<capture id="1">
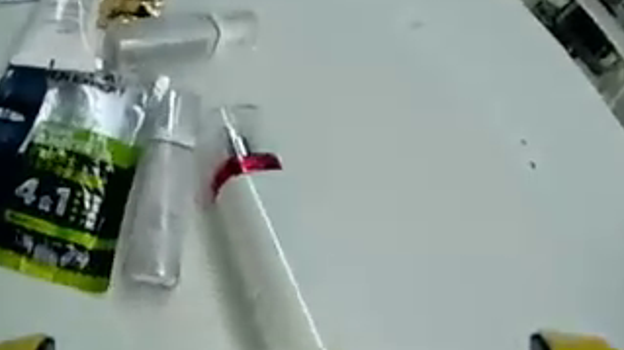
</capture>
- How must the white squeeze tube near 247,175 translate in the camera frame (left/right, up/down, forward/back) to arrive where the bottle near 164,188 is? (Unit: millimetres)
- 42 mm left / 7 mm down / 17 mm back
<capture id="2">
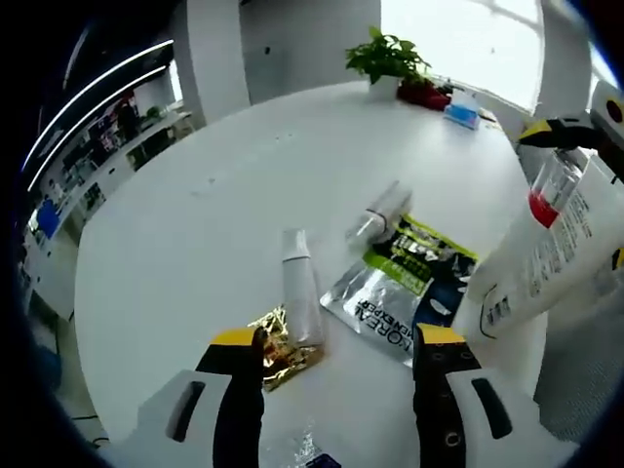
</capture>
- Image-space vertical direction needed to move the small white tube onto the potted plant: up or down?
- up
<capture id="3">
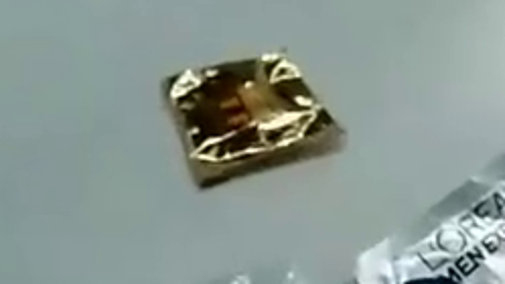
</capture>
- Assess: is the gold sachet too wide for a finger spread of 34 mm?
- yes
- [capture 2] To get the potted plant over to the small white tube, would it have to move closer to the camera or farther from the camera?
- closer
